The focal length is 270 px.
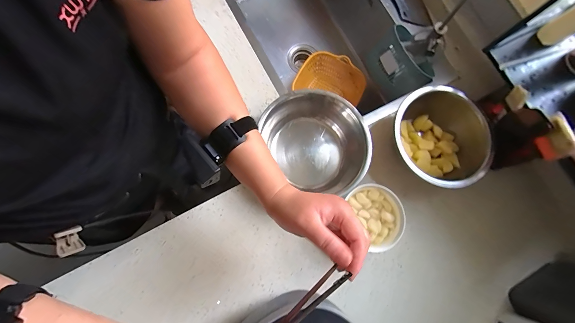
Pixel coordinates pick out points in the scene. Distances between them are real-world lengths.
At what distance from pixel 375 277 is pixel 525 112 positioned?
43.2 centimetres

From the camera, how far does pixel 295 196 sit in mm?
342

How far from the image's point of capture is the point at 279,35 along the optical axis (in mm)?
901

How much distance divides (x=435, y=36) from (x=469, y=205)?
41.9cm

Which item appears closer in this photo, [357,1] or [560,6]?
[560,6]

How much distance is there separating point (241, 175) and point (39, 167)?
7.86 inches

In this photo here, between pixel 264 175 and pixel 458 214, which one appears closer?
pixel 264 175

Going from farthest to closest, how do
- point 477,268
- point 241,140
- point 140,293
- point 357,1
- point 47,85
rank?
point 357,1 > point 477,268 > point 140,293 > point 241,140 > point 47,85

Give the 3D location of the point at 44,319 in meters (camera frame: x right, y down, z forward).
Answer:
(-0.238, 0.154, 0.265)

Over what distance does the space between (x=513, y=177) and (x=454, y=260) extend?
0.243 m

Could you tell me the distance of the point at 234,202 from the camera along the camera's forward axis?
1.897 ft

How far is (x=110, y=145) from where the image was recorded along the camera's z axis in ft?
0.987

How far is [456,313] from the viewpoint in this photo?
60.8 cm

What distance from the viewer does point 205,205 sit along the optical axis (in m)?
0.570

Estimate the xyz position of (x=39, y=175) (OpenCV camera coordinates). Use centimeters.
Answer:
(-21.2, 1.2, 23.2)

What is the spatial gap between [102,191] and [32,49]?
0.636ft

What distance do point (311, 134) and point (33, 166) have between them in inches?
19.09

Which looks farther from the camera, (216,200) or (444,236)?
(444,236)

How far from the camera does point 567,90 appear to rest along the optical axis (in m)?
0.555

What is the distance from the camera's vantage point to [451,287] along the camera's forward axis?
24.71 inches

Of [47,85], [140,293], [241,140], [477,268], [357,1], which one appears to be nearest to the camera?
[47,85]

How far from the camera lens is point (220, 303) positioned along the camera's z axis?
535 mm

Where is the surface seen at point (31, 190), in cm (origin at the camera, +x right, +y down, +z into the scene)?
(-22.5, 2.5, 23.9)
